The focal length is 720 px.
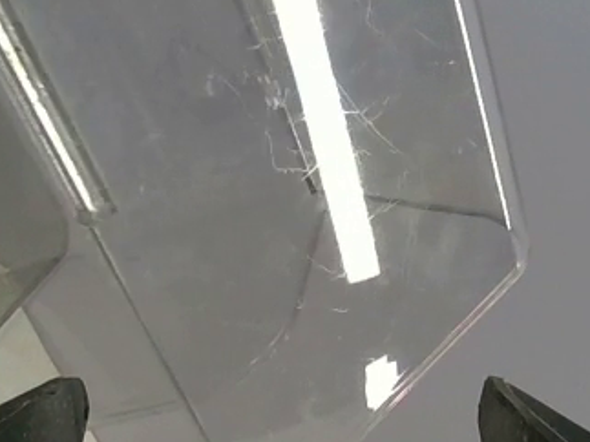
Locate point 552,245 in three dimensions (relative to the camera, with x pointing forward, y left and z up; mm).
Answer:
(505, -182, -18)

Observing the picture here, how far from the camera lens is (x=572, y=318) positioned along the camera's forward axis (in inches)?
20.59

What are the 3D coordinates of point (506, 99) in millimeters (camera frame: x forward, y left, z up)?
(474, -137, 77)

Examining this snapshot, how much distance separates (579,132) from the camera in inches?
18.71

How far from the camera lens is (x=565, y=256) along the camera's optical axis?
1.660 feet

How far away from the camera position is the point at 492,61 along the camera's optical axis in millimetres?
472

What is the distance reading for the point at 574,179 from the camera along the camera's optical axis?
48.6 cm

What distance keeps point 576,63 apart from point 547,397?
25.5 cm

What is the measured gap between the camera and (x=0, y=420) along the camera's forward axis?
0.111 meters

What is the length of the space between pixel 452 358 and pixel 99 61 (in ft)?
1.132

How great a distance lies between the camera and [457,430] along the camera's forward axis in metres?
0.577

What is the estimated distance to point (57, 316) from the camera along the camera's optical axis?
2.001 ft

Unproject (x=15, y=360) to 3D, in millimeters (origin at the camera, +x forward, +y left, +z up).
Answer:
(585, 231, -116)

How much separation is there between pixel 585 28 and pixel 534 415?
39.6cm

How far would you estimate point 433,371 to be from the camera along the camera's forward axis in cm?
56.1
